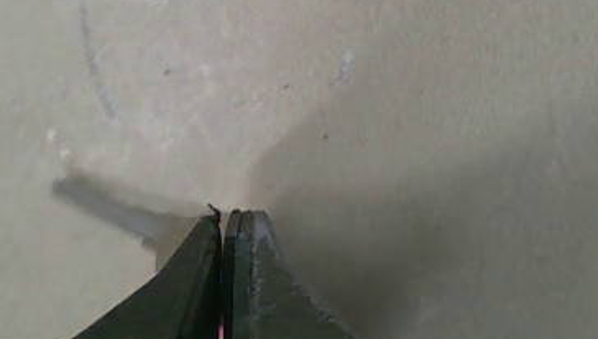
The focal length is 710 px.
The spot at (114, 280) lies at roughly 17.8 centimetres from the camera.
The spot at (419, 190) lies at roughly 16.3 centimetres from the camera.
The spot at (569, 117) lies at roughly 15.5 centimetres from the camera.
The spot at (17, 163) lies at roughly 17.2 centimetres from the camera.
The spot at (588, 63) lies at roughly 15.1 centimetres from the camera.
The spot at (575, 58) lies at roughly 15.1 centimetres from the camera.
